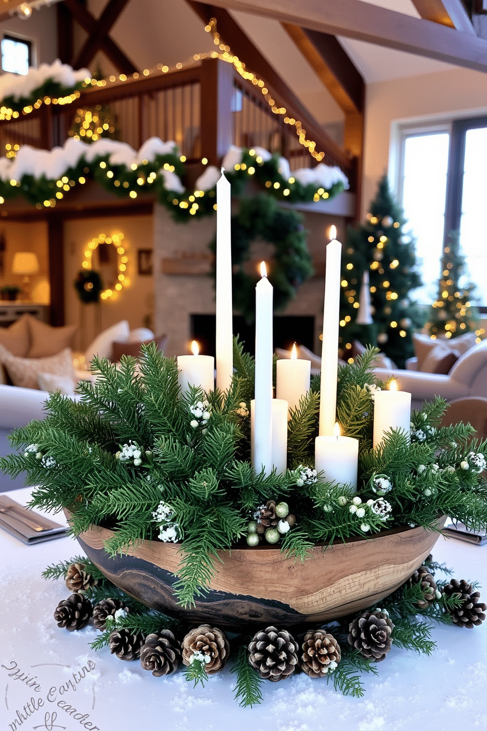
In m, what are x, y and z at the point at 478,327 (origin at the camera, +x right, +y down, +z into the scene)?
(2.53, -0.41, 7.04)

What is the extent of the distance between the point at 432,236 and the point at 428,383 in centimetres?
492

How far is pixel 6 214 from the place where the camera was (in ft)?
32.5

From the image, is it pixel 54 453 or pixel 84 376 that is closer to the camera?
pixel 54 453

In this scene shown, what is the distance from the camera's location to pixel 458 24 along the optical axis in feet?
12.3

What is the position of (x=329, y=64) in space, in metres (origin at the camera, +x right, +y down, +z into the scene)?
(1.01, -3.52, 7.64)

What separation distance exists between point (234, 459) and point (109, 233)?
8.94 m

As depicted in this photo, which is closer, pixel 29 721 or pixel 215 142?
pixel 29 721

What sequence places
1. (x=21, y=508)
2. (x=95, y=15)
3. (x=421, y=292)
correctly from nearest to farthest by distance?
(x=21, y=508), (x=421, y=292), (x=95, y=15)

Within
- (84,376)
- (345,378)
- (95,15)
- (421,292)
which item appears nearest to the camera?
(345,378)

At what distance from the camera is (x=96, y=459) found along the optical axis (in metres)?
0.64

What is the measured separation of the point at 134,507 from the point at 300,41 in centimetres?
801

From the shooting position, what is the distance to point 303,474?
610mm

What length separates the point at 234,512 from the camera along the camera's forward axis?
22.7 inches

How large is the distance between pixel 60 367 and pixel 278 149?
493 cm

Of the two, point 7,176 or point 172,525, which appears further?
point 7,176

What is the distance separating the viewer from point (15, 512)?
107 centimetres

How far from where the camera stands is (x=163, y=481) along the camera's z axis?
0.61 metres

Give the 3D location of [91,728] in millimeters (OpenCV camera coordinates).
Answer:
(-126, 302, 543)

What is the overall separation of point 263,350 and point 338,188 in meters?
6.89

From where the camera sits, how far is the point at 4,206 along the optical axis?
8.37 meters

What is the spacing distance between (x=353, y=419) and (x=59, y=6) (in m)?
11.7

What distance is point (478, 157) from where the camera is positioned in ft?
24.3
